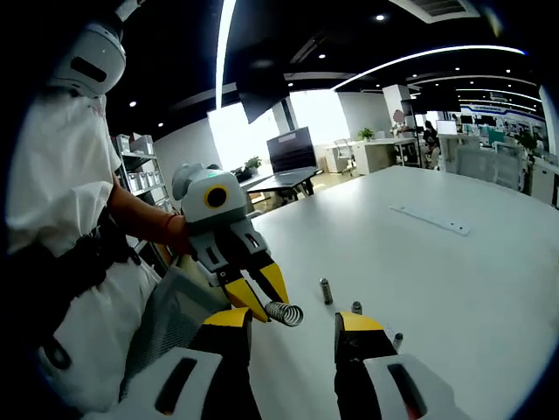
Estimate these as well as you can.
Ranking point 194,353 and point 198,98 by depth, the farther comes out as point 198,98.
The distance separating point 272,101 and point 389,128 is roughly 19ft.
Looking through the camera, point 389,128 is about 16ft away.
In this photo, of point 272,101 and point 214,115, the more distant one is point 214,115.
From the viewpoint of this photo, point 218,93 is 9ft away.
